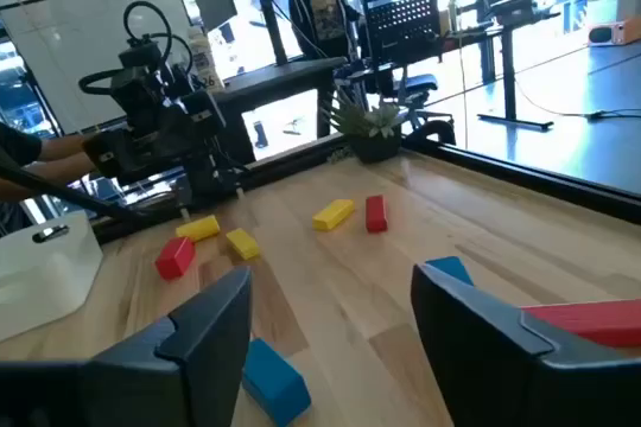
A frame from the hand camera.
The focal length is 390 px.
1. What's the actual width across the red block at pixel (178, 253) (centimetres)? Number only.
4.1
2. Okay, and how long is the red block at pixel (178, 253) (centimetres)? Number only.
6.5
